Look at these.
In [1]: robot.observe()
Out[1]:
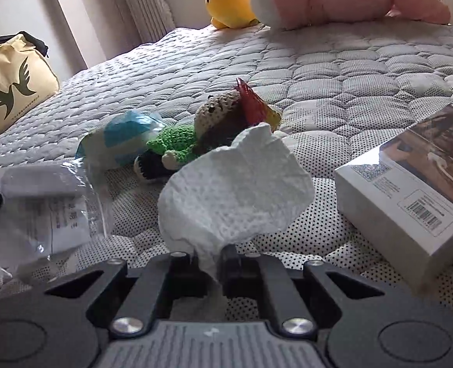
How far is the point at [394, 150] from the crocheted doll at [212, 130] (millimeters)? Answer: 138 mm
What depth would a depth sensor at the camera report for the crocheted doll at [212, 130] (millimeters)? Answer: 231 mm
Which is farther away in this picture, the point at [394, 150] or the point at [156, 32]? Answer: The point at [156, 32]
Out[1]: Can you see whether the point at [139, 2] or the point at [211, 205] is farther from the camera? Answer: The point at [139, 2]
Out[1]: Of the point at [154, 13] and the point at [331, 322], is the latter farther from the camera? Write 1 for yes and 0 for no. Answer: 0
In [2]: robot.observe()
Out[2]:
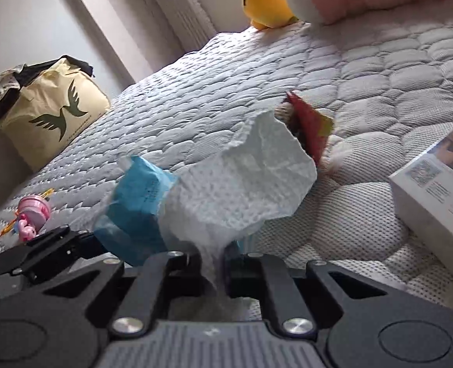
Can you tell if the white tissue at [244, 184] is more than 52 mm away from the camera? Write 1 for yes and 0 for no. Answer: 1
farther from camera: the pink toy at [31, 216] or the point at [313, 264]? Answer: The pink toy at [31, 216]
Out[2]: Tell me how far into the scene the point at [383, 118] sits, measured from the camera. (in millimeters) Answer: 260 mm
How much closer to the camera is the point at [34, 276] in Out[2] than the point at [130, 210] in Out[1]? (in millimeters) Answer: 82 mm
